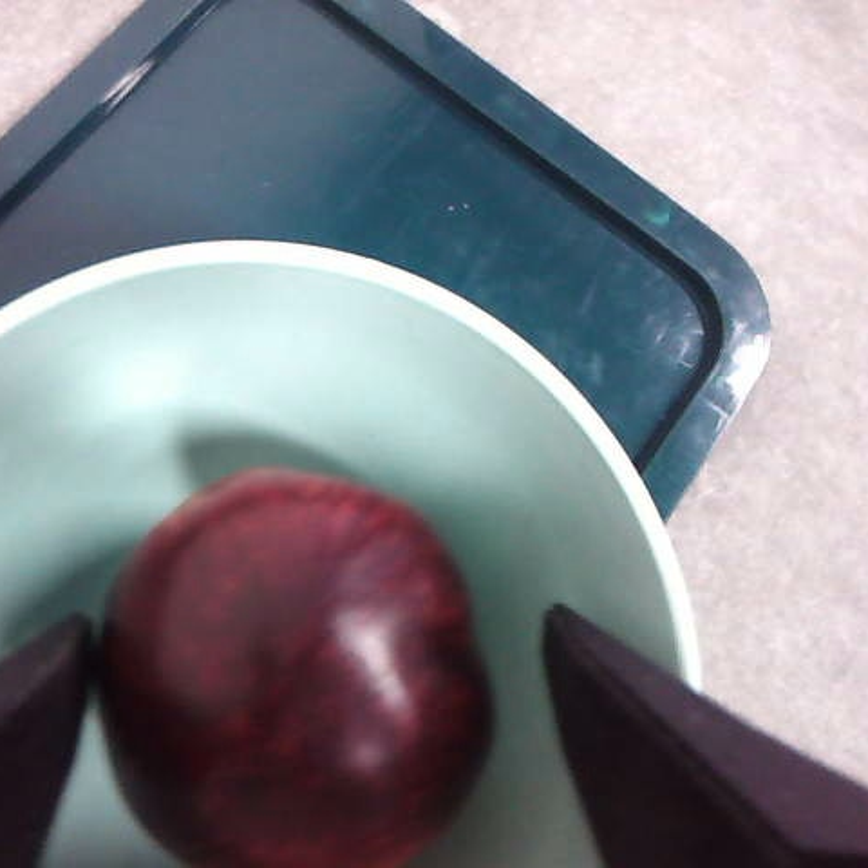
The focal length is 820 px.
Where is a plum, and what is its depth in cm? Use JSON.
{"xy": [297, 669], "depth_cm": 10.3}
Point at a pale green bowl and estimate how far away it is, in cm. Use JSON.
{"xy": [270, 360], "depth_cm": 14.4}
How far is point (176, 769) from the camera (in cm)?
10.5
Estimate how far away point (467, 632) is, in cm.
11.4
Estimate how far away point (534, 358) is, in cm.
12.4
